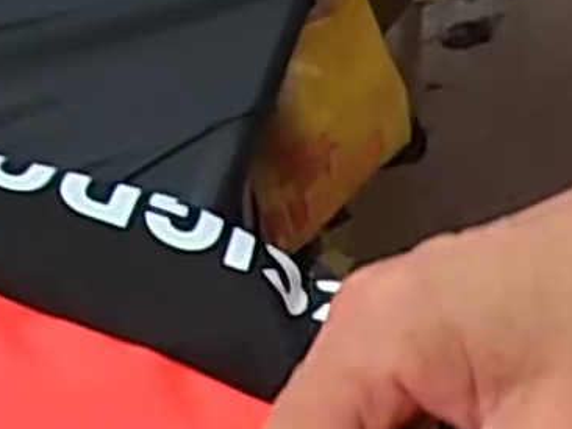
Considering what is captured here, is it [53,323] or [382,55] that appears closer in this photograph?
[53,323]

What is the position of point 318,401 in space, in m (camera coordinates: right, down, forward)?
(0.007, 0.039, 0.229)

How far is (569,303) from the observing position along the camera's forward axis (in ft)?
0.755

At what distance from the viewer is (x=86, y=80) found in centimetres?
44.4

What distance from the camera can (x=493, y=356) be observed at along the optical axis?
229mm

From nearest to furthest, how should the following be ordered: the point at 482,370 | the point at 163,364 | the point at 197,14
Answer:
the point at 482,370 → the point at 163,364 → the point at 197,14

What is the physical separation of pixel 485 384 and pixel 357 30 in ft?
1.761

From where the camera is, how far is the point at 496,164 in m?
1.676

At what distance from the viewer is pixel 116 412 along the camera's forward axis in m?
0.315

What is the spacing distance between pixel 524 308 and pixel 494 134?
1425 mm

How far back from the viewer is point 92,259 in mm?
352

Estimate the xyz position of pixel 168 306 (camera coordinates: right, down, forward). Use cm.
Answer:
(-3.8, 2.9, 34.9)

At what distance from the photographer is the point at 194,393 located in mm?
336

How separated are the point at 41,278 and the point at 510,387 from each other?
16.8 centimetres

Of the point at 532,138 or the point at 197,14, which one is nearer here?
the point at 197,14

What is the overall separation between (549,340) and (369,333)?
37 millimetres

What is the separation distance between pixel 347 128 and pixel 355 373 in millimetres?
580

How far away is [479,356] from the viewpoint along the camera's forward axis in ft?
0.750

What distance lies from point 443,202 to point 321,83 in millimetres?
993

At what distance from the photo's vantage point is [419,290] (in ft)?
0.754

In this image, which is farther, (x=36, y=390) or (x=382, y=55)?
(x=382, y=55)

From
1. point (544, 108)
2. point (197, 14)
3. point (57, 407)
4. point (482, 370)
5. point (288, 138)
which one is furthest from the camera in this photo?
point (544, 108)

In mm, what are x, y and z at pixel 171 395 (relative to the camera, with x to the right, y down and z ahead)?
(-35, 55, 330)
